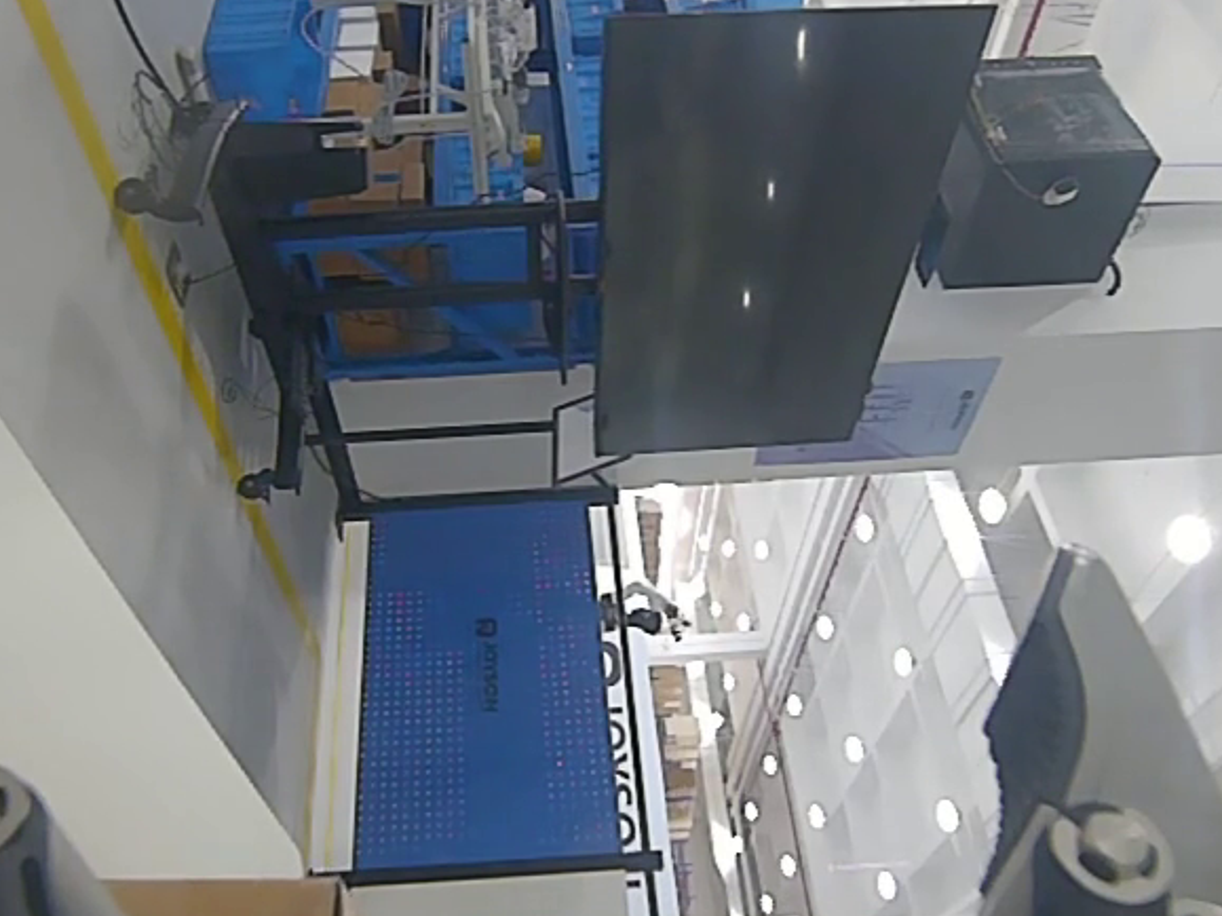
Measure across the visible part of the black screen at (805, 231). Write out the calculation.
Physical size ≈ 78.4 cm
Edges: (602, 226), (921, 235)
Size in pixels = √((921 − 602)² + (235 − 226)²) = 319 px
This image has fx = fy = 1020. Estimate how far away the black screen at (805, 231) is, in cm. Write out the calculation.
Depth = focal length × physical size / size in pixels = 1020 × 78.4 / 319 = 250.7 cm
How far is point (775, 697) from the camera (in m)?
6.110
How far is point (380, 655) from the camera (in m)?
3.690
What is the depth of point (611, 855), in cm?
328.1
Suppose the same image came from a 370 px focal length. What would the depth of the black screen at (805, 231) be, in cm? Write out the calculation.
Depth = focal length × physical size / size in pixels = 370 × 78.4 / 319 = 90.9 cm
